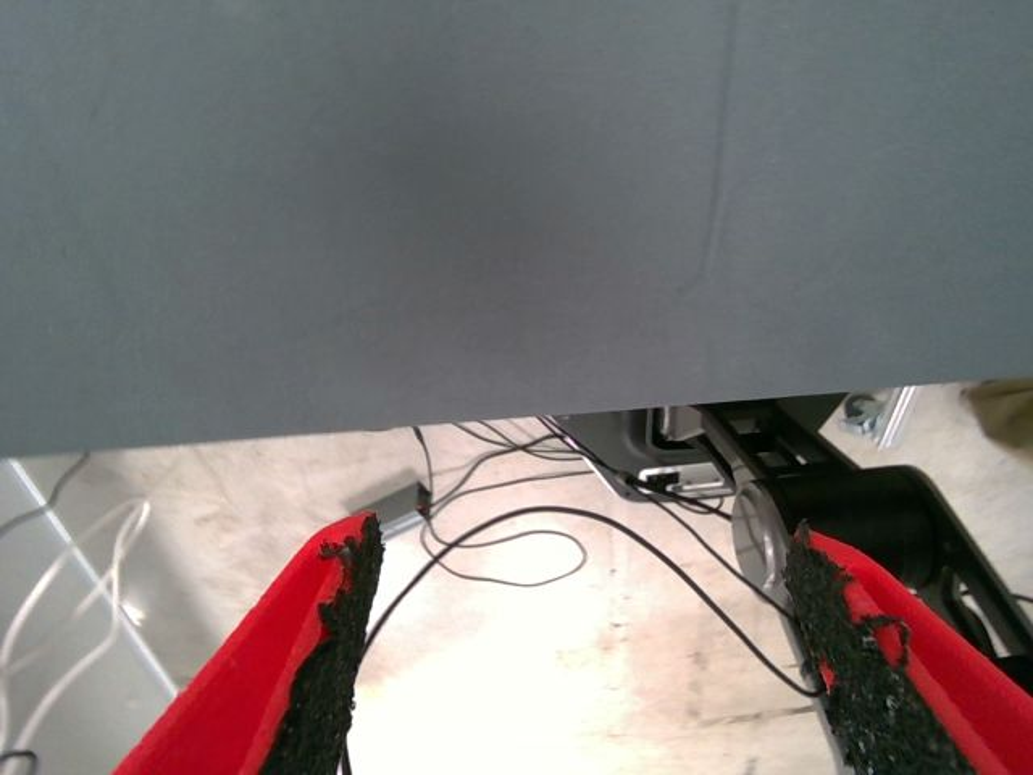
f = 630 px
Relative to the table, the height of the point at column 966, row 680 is 8.8 inches.
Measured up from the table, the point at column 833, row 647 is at 8.3 inches.
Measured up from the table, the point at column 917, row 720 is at 8.9 inches.
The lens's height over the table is 10.0 inches.
